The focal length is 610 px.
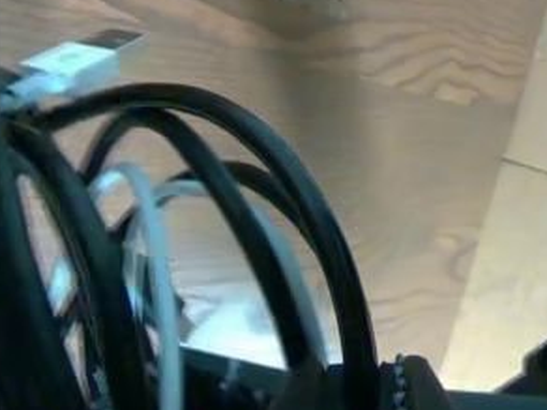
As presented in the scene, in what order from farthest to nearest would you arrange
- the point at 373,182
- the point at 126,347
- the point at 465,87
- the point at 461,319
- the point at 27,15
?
1. the point at 461,319
2. the point at 465,87
3. the point at 373,182
4. the point at 27,15
5. the point at 126,347

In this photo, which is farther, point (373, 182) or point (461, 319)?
point (461, 319)

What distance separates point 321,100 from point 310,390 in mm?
397

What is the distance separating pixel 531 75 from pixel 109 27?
0.671 metres

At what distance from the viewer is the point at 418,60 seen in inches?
21.96

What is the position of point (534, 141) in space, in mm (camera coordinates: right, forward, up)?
(367, 808, 89)

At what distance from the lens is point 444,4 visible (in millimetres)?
562

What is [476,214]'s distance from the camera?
2.687ft

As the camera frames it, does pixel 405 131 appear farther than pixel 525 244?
No

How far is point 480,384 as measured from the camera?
879mm

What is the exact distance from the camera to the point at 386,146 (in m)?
0.563

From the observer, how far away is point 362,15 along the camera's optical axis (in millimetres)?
466

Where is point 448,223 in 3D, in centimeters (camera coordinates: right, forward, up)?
(22.1, 74.6, -2.4)

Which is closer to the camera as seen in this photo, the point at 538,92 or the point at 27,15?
the point at 27,15

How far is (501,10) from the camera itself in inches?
26.26

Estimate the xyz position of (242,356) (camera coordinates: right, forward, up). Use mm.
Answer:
(-22, 493, -119)

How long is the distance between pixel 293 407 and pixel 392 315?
0.650 metres

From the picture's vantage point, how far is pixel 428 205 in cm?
67.9

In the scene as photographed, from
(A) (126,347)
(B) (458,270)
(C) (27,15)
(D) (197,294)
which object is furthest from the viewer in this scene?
(B) (458,270)

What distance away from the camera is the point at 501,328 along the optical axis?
852 millimetres

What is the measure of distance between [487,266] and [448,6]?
433 millimetres

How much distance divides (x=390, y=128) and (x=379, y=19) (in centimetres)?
11.0

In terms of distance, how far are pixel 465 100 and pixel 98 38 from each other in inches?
18.55
